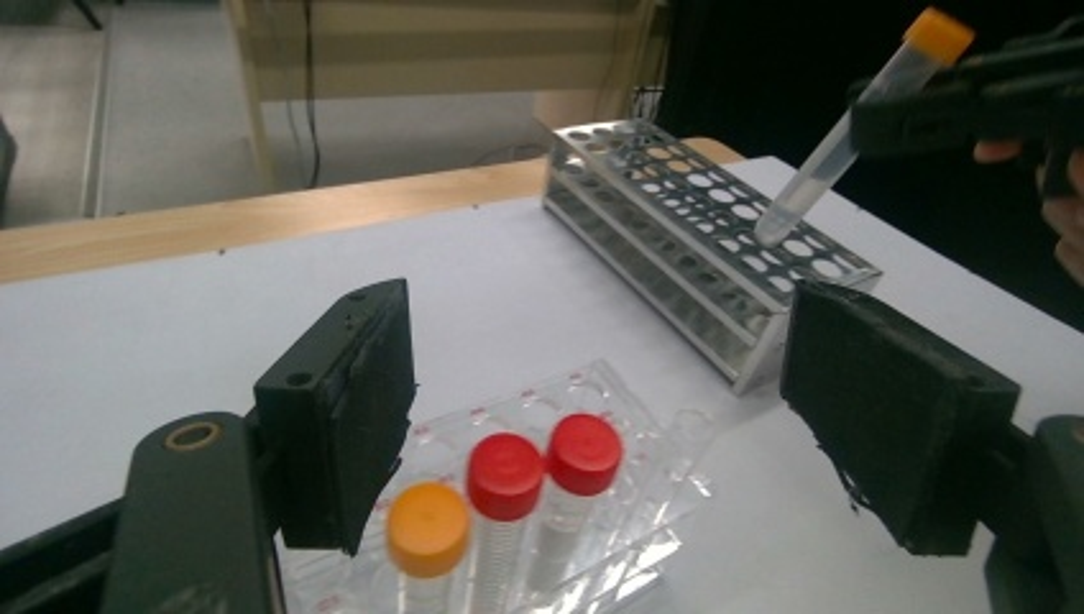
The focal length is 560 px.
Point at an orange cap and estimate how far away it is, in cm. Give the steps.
Location: (428, 515)
Edges: (428, 482), (428, 576)
Apparent size = 576 - 482 = 94 px
Physical size: about 2.2 cm
Depth = focal length * physical size / apparent size = 560 * 2.2 / 94 = 13.1 cm
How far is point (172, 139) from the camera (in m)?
1.91
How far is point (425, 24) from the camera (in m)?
1.45
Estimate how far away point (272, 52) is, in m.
1.33
